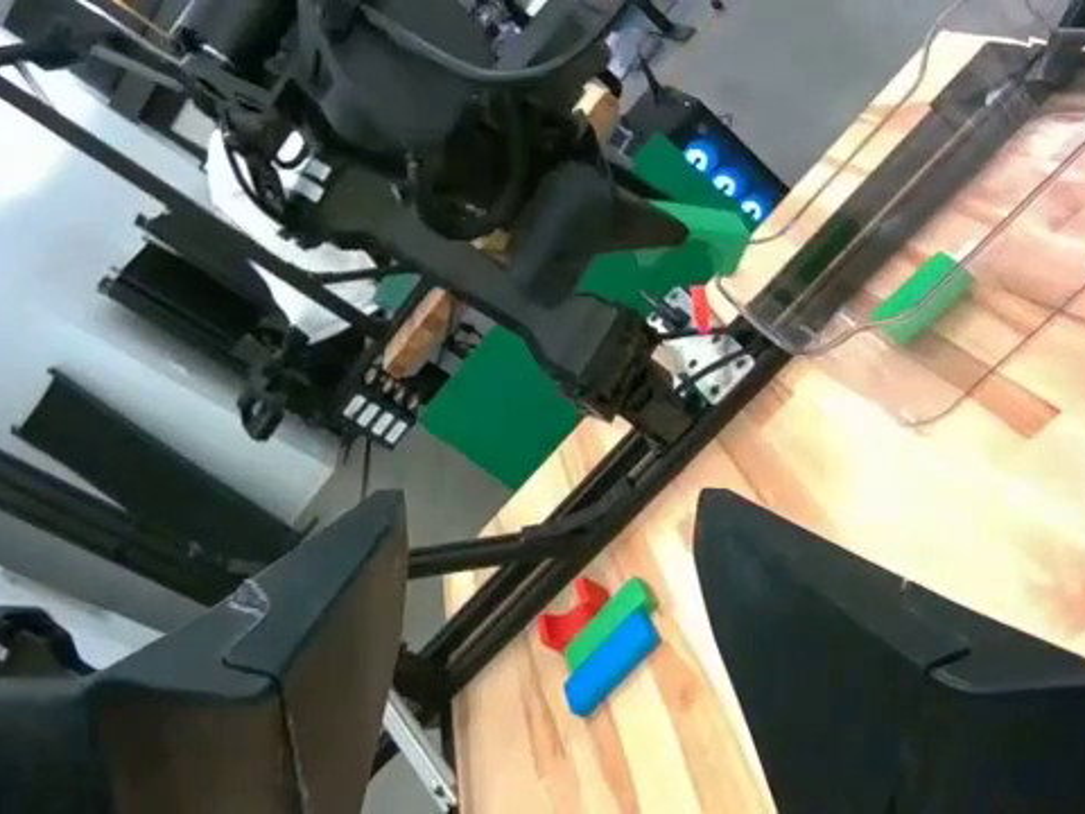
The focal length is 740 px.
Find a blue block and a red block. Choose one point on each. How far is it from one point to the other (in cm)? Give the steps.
Blue block: at (615, 659), depth: about 55.6 cm
Red block: at (559, 625), depth: about 63.0 cm
Difference across the image: about 3.7 cm
Depth difference = 63.0 - 55.6 = 7.4 cm
Straight-line distance = sqrt(difference across the image^2 + depth difference^2) = sqrt(3.7^2 + 7.4^2) = 8.3 cm
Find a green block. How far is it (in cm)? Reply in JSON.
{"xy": [634, 598], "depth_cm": 57.5}
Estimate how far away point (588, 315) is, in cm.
57.7
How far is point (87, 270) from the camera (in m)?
3.935
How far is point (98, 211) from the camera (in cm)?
397.3
